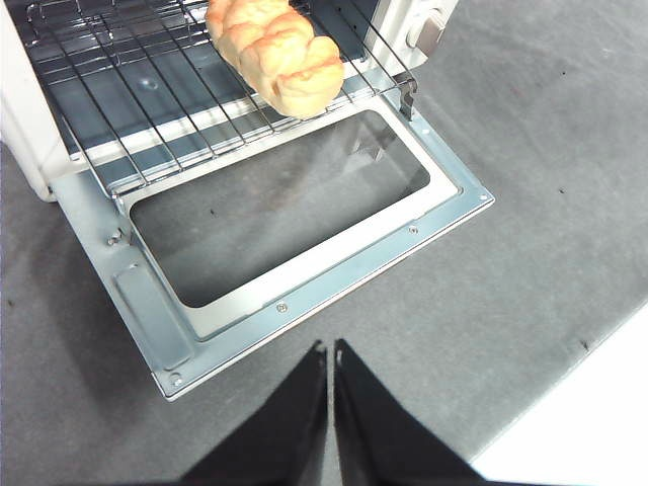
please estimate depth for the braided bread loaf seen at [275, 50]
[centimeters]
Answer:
30cm
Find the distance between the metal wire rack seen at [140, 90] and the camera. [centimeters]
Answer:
37cm
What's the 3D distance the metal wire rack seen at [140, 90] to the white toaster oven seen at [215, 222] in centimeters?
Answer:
12cm
